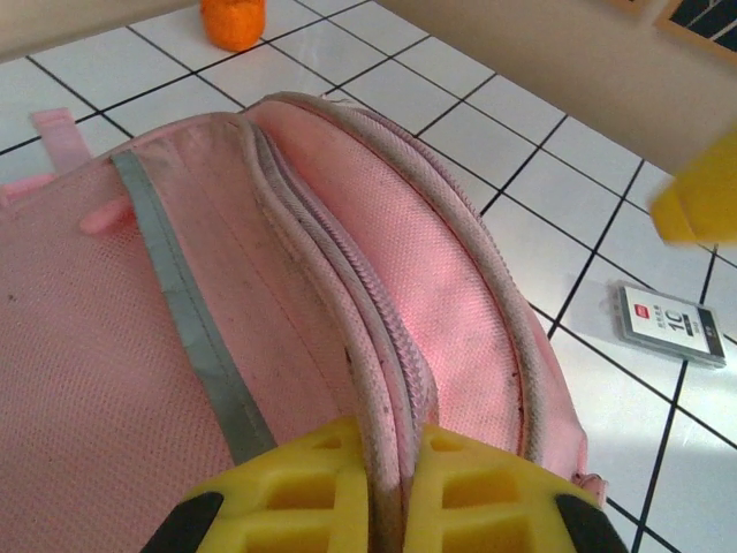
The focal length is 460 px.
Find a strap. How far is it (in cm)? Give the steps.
Location: (62, 141)
Endpoints: (44, 145), (77, 129)
Apparent size = sqrt((77 - 44)**2 + (145 - 129)**2) = 37 px
Physical size ~ 2.7 cm
Depth = focal length * physical size / apparent size = 460 * 2.7 / 37 = 33.6 cm
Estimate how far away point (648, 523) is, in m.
0.278
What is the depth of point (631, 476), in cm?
29.3
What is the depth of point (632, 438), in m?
0.309
